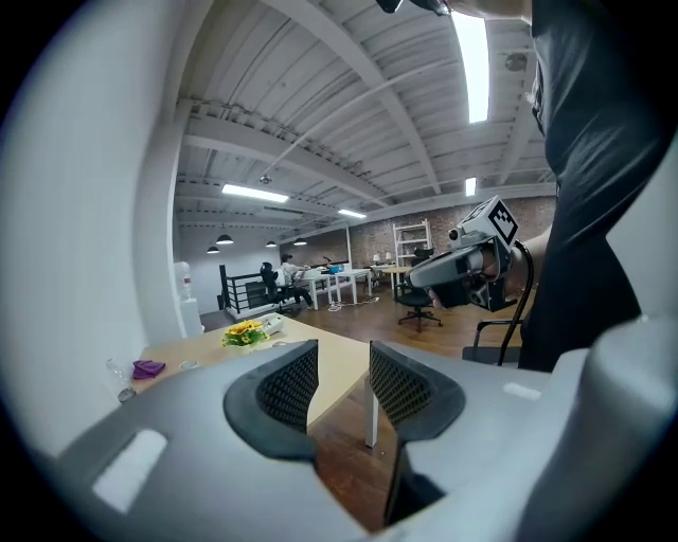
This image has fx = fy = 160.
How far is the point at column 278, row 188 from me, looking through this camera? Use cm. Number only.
361.7
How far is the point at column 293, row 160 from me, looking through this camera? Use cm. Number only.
206.4
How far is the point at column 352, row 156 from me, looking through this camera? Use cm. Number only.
257.3
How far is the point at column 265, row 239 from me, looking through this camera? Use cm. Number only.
637.8
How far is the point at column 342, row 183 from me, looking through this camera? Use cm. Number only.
296.4
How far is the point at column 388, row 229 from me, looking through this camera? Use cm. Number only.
533.2
